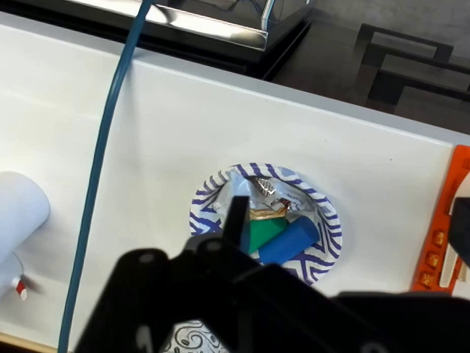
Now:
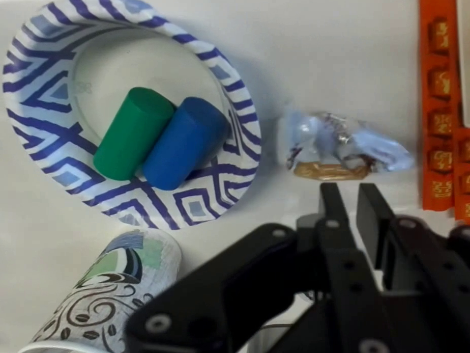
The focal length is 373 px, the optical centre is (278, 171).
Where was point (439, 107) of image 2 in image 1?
[428, 271]
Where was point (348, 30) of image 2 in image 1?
[390, 218]
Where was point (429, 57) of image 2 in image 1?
[429, 245]
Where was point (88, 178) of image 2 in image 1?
hidden
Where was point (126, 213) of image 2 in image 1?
hidden
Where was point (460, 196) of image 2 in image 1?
hidden
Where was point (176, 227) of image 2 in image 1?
hidden
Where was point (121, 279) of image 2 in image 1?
hidden
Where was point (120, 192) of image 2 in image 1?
hidden
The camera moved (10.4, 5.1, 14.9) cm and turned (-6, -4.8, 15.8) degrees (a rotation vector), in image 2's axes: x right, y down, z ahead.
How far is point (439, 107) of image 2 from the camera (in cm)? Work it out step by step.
Same point in image 1: (428, 271)
Lens distortion: small
Without the rotation = (428, 271) rotated by (6, 4.8, -15.8) degrees = (480, 184)
Parallax in y = 184 − 107 = 77 px
Pixels from centre = 184 − 171 = 13 px
Depth = (focal length × move down − pixels from centre × move ahead) ÷ parallax = (373 × 5.1 − 13 × 14.9) ÷ 77 = (1902.3 − 193.7) ÷ 77 = 1708.6 ÷ 77 = 22.2 cm
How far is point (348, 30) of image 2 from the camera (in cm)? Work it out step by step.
Same point in image 1: (390, 218)
Lens distortion: small
Without the rotation = (390, 218) rotated by (6, 4.8, -15.8) degrees = (428, 143)
Parallax in y = 143 − 30 = 113 px
Pixels from centre = 143 − 171 = -28 px
Depth = (focal length × move down − pixels from centre × move ahead) ÷ parallax = (373 × 5.1 − (-28) × 14.9) ÷ 113 = (1902.3 − (-417.2)) ÷ 113 = 2319.5 ÷ 113 = 20.5 cm
